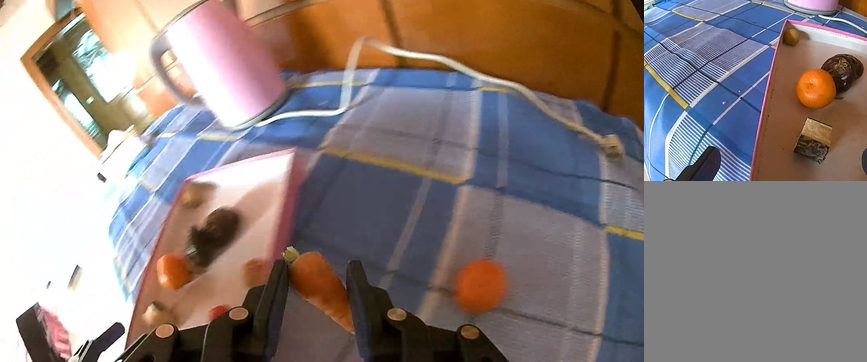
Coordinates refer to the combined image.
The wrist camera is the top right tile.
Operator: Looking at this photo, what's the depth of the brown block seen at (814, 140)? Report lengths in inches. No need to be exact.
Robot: 5 inches.
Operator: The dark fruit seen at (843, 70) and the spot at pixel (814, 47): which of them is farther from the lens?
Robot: The spot at pixel (814, 47).
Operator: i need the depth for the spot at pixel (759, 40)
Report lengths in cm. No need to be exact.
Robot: 27 centimeters.
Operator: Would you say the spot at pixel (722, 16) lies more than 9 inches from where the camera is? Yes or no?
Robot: Yes.
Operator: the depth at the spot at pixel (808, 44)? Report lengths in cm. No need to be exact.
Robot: 26 centimeters.
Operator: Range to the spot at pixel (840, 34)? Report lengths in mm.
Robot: 255 millimeters.
